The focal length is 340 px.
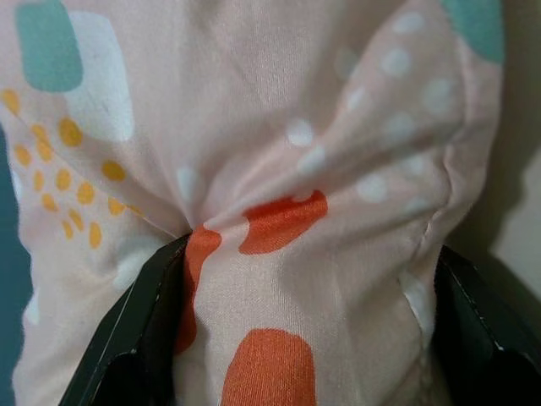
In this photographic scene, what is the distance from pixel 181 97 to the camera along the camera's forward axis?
75mm

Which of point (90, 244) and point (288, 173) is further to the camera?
point (90, 244)

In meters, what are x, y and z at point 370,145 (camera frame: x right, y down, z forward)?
(0.020, -0.010, 0.067)

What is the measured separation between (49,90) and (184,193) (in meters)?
0.041

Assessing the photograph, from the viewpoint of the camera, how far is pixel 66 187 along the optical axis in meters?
0.105

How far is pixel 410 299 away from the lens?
0.231 ft

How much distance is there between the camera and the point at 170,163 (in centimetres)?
8.3

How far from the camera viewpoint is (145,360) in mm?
71

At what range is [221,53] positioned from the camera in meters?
0.070

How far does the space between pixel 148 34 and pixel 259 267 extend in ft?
0.181

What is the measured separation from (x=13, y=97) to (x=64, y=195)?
33 millimetres

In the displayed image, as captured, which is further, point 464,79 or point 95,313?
point 95,313

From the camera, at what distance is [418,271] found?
71 millimetres

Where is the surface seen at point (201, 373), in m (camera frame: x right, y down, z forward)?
(-0.017, 0.042, 0.082)

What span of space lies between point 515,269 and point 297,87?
64mm

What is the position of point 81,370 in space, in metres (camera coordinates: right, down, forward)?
(-0.038, 0.035, 0.068)

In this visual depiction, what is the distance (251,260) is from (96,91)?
57 millimetres

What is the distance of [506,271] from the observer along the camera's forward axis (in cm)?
7.8

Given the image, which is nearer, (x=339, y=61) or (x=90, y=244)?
(x=339, y=61)

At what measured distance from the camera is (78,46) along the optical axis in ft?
0.252
